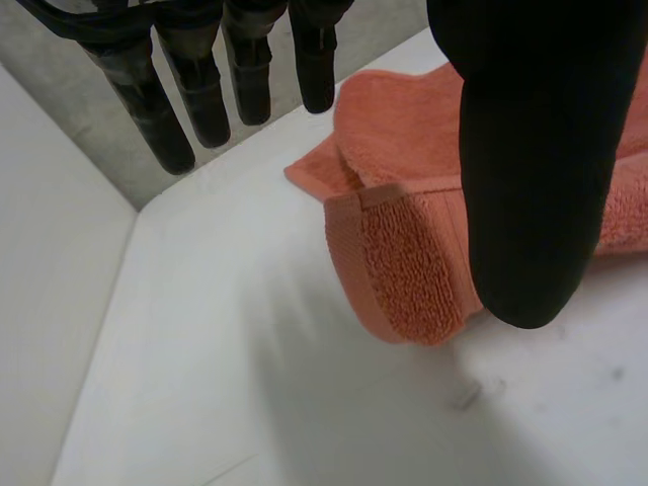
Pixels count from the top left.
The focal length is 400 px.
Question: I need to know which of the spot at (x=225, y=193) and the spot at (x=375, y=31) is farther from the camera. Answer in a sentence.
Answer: The spot at (x=375, y=31) lies farther out.

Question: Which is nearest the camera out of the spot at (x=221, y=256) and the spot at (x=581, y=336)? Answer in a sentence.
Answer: The spot at (x=581, y=336) is nearer.

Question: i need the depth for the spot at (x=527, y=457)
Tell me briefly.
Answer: Roughly 14.2 cm.

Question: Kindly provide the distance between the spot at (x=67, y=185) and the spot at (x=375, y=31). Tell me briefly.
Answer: Close to 50.2 cm.

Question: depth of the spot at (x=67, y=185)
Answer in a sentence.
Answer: It's about 49.7 cm away.

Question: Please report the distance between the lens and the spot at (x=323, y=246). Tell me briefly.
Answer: 30.7 cm from the camera.

